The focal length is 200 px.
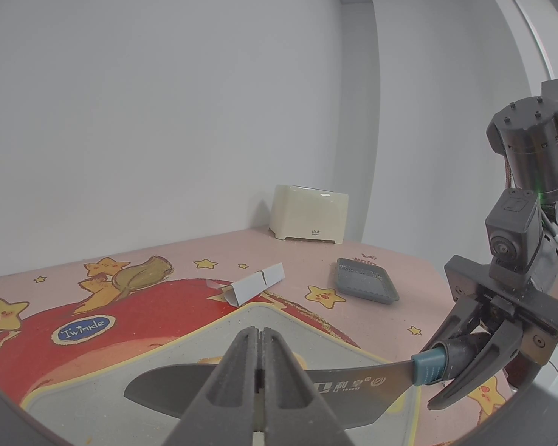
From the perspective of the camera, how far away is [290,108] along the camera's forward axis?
767mm

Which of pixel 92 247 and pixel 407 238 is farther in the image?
pixel 407 238

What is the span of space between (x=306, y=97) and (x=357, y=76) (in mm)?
941

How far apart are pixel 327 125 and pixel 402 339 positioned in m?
1.291

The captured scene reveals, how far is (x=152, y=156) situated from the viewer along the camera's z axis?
0.321m

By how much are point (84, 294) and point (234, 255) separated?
0.904ft

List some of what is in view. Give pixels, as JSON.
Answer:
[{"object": "blade", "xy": [345, 392]}]

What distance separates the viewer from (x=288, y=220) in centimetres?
57.5

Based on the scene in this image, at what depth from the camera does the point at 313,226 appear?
601 mm

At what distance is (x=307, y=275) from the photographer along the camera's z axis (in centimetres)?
35.2

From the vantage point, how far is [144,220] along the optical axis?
1.080 ft

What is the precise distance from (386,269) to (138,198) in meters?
0.564

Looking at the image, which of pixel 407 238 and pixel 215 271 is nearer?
pixel 215 271

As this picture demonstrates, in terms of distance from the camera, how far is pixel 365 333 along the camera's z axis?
0.206 m

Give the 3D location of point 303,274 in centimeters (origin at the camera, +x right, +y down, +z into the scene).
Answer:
(4.6, 9.4, 35.7)

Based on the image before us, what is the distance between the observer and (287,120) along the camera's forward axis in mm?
760

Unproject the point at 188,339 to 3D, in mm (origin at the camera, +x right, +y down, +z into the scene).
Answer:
(-80, 107, 151)

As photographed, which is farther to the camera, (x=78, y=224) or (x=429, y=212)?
(x=429, y=212)
